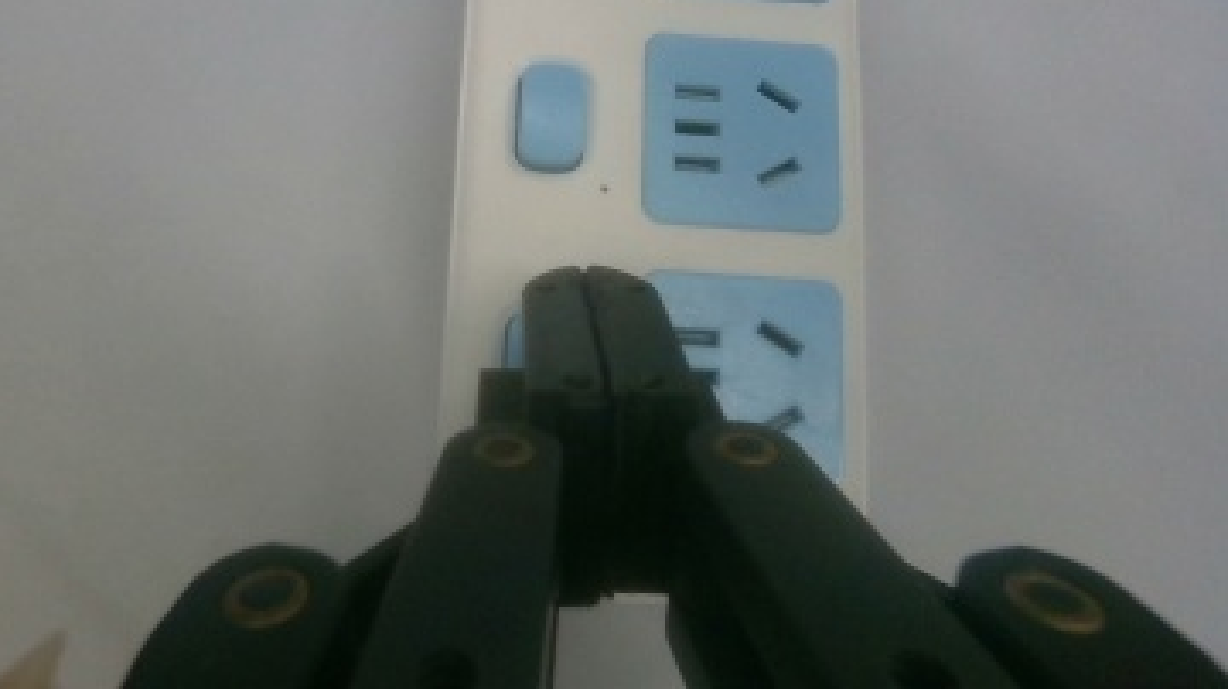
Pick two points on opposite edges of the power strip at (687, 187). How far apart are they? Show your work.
True size ≈ 6.9 cm
Edges: (458, 187), (861, 187)
Size in the image = 861 - 458 = 403 px
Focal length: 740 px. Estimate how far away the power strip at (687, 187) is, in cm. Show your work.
Depth = focal length * true size / size in the image = 740 * 6.9 / 403 = 12.7 cm
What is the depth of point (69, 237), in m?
0.146
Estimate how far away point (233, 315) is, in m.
0.146
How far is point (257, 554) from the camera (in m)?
0.062
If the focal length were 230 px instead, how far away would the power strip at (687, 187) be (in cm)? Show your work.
Depth = focal length * true size / size in the image = 230 * 6.9 / 403 = 3.9 cm
